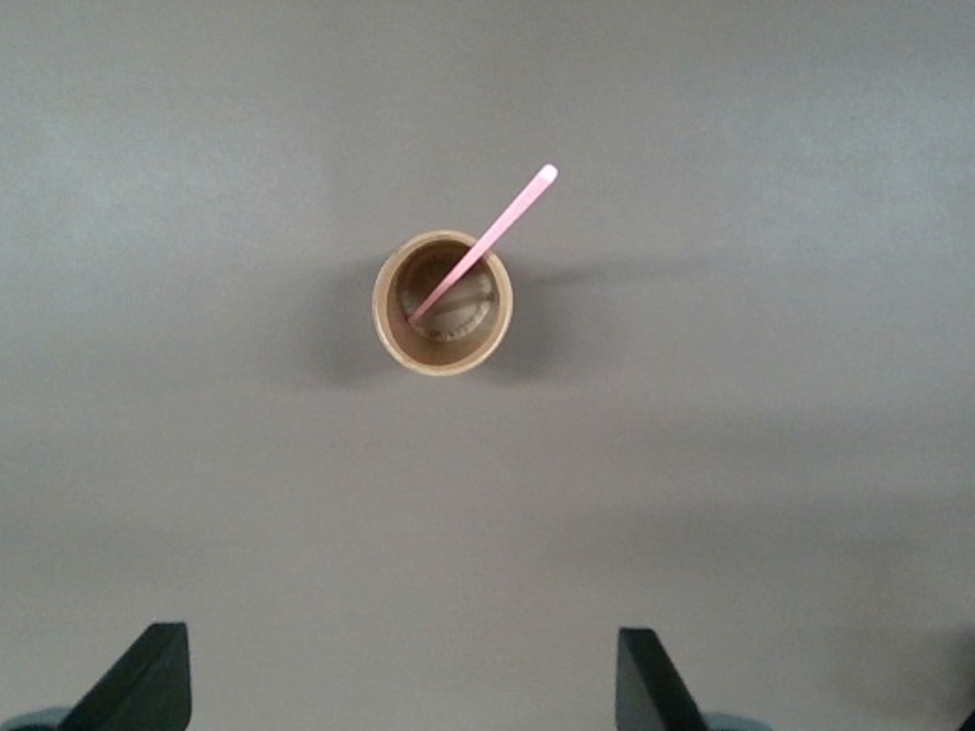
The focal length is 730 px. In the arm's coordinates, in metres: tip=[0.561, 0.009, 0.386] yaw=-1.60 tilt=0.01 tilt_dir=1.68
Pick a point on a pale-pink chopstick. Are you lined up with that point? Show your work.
Pale-pink chopstick: pixel (541, 179)
Going straight down, the gripper lands at: (443, 397)
Gap right in the picture ≈ 0.051 m
Gap up in the picture ≈ 0.131 m
Picture right, in the arm's axes = (cos(yaw), sin(yaw)) = (cos(-1.60), sin(-1.60)) = (-0.029, -1.000)
Picture up, in the arm's axes = (-sin(yaw), cos(yaw)) = (1.000, -0.029)
Move = gap right × picture right + gap up × picture up = 0.051 × (-0.029, -1.000) + 0.131 × (1.000, -0.029) = (0.130, -0.055) m
Goal = tip + move = (0.561, 0.009) + (0.130, -0.055) = (0.691, -0.046) m
Distance to move = √(0.130² + (-0.055)²) = 0.141 m
Lined up (within 0.02 m)? 0.141 ≥ 0.02, so no
